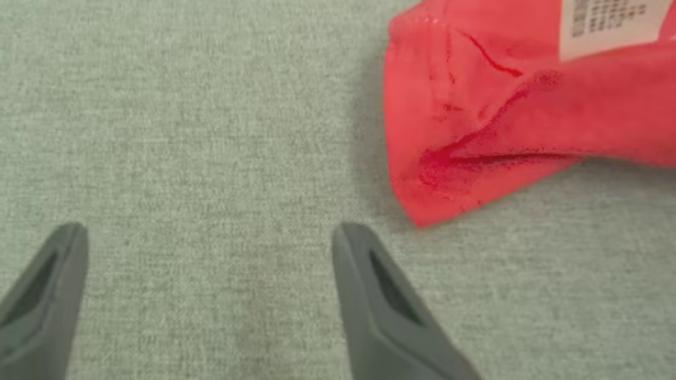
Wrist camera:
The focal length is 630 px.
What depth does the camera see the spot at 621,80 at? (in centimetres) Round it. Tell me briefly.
Relative to the camera, the spot at 621,80 sits at a depth of 17 cm.

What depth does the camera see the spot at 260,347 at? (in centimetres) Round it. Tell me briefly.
Relative to the camera, the spot at 260,347 sits at a depth of 14 cm.

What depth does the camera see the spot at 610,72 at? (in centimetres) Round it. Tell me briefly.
Relative to the camera, the spot at 610,72 sits at a depth of 17 cm.

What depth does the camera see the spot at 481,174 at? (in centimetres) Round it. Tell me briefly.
Relative to the camera, the spot at 481,174 sits at a depth of 17 cm.

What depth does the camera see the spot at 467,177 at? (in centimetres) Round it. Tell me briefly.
Relative to the camera, the spot at 467,177 sits at a depth of 17 cm.

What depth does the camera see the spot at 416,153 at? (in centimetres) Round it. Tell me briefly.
Relative to the camera, the spot at 416,153 sits at a depth of 16 cm.

